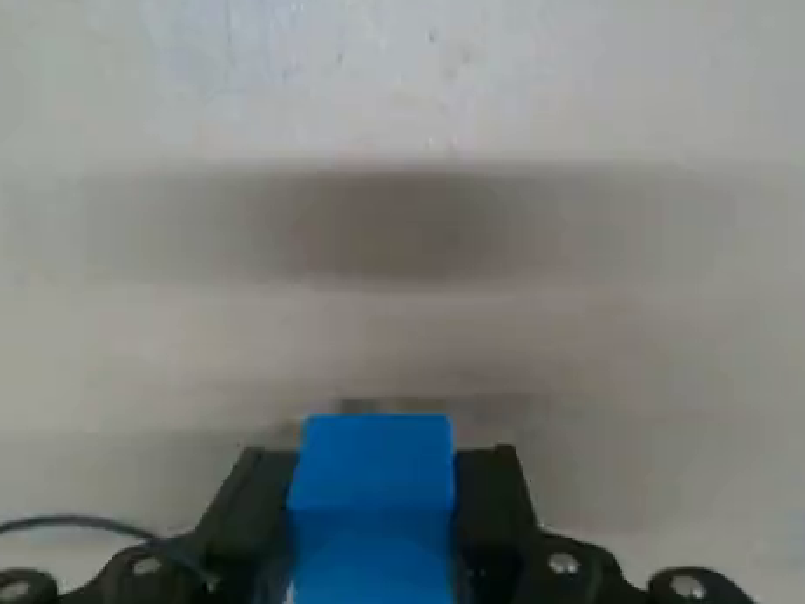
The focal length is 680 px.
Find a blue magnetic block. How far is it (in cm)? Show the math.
Location: (370, 523)
Edges: (291, 523), (450, 523)
Size in pixels = 450 − 291 = 159 px
Physical size ≈ 2.9 cm
Depth = focal length × physical size ÷ size in pixels = 680 × 2.9 ÷ 159 = 12.4 cm
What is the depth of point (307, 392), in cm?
18.5
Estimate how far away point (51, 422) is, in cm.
18.6
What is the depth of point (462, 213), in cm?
17.5
